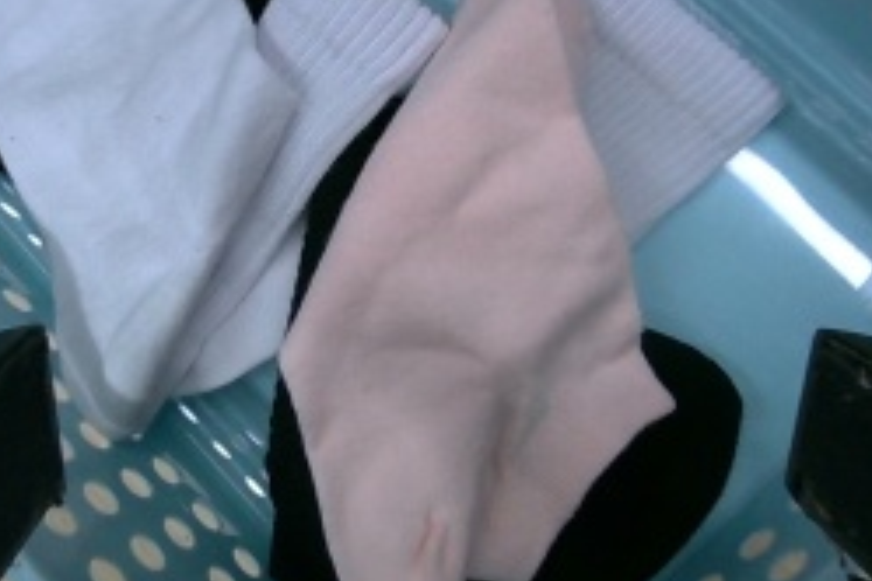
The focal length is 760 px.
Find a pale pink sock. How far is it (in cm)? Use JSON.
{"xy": [478, 390], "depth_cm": 16.2}
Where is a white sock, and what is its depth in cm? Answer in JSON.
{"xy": [138, 103], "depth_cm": 18.7}
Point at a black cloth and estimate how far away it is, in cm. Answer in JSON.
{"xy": [653, 495], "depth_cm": 17.0}
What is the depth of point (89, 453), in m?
0.168
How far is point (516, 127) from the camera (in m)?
0.158
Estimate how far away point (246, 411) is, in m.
0.207
